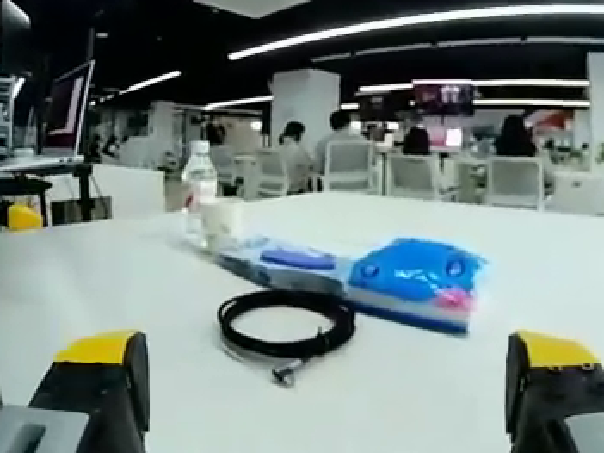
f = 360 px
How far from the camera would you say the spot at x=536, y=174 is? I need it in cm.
approx. 223.9 cm
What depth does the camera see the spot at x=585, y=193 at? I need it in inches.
approx. 96.3 in
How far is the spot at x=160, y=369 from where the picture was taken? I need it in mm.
approx. 268 mm
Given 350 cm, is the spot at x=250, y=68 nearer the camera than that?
no
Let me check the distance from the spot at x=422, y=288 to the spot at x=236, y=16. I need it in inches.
approx. 184.6 in
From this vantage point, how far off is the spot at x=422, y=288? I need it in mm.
approx. 341 mm
